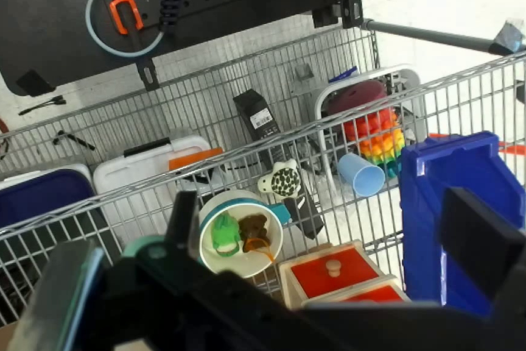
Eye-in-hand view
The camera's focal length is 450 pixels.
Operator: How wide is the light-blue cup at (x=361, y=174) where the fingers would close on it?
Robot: Approx. 1.8 in
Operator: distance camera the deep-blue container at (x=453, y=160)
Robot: Approx. 28.2 in
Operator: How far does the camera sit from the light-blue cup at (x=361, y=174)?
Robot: Approx. 26.8 in
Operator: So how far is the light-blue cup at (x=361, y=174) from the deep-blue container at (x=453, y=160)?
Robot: Approx. 6.4 in
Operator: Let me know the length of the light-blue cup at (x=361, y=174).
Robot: Approx. 3.1 in
